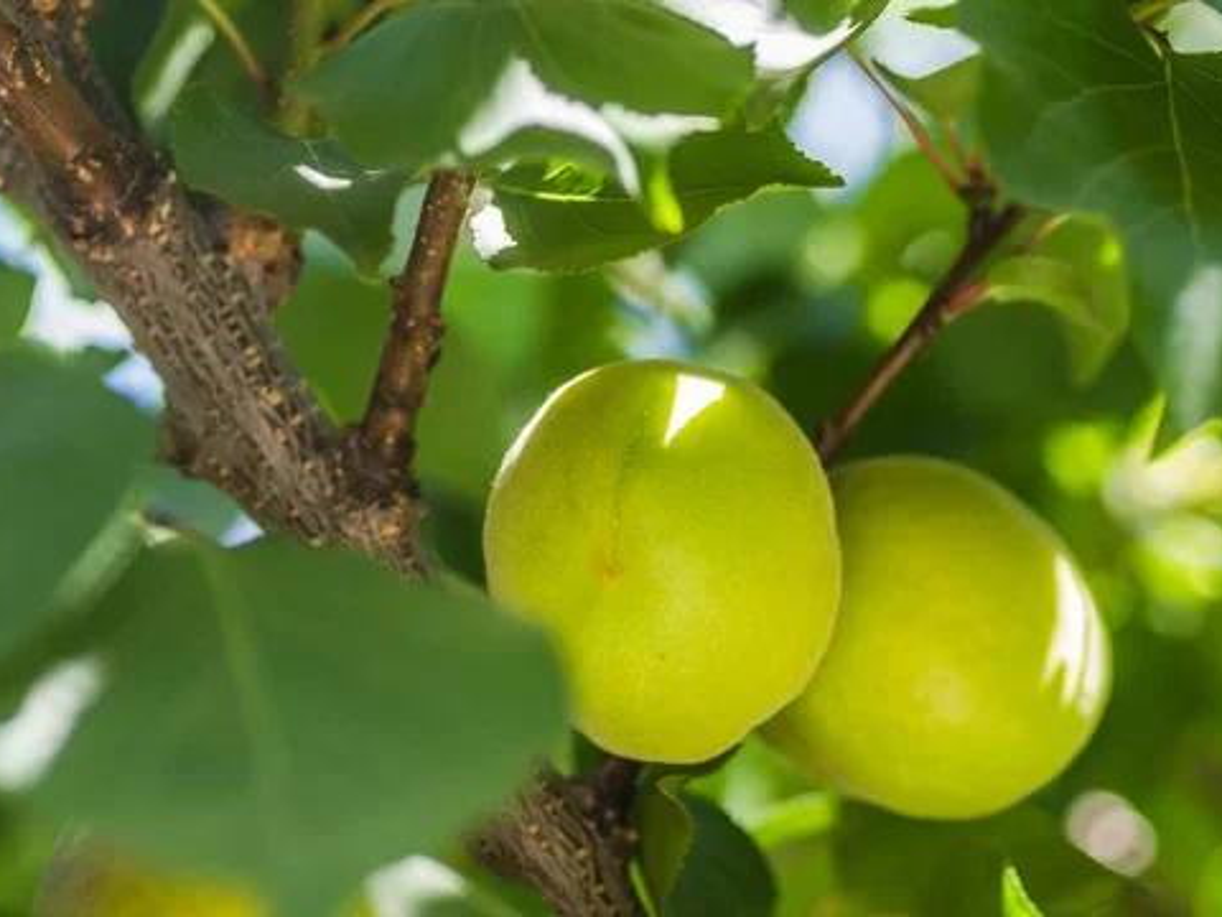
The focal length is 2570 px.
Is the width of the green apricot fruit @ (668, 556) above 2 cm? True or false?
true
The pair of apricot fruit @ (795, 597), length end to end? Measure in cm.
7.0 cm
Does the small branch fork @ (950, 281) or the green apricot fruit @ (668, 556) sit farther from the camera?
the small branch fork
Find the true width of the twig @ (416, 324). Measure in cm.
0.6 cm
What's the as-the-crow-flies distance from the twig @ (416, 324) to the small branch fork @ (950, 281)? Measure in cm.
7.0 cm
